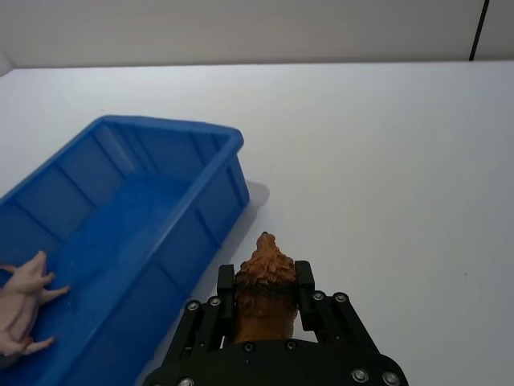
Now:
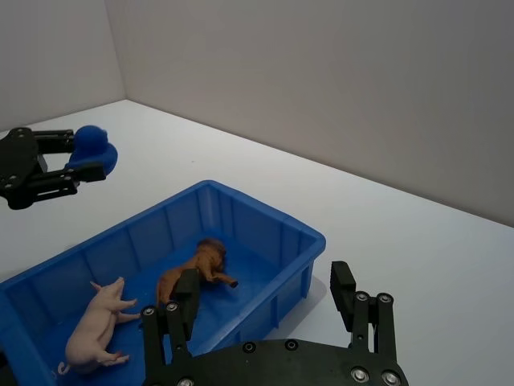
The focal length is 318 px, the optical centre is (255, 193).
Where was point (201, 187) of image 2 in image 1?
[96, 128]
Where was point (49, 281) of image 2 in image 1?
out of view
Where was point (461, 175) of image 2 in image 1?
[387, 22]
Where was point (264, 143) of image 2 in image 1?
[177, 65]
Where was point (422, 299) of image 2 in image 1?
[370, 165]
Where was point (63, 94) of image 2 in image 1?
out of view
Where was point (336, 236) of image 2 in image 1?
[270, 133]
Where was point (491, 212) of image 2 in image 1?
[428, 54]
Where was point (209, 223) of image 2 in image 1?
[126, 166]
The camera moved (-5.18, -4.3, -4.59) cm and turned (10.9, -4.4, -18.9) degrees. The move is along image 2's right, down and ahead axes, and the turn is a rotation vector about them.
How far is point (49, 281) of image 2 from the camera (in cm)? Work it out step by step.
In image 1: out of view, so can't triangulate
Estimated depth ≈ 28.6 cm
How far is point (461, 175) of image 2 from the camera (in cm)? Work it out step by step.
In image 1: (387, 22)
Lens distortion: small
With the camera's turn undone = (387, 22) rotated by (-10.9, 4.4, 18.9) degrees = (444, 140)
Parallax in y = 140 − 175 = -35 px
Pixels from centre = 140 − 193 = -53 px
Depth = (focal length × move down − pixels from centre × move ahead) / parallax = (318 × (-4.3) − (-53) × (-4.59)) / (-35) = (-1367.4 − 243.27) / (-35) = -1610.67 / (-35) = 46.0 cm
